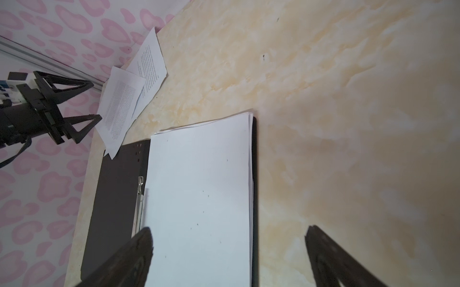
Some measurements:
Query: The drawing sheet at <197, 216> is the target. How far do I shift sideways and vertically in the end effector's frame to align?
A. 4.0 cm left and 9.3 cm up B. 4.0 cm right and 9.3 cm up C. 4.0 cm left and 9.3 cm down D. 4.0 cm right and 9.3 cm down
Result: C
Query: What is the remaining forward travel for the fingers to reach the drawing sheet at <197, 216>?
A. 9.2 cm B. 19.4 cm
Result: A
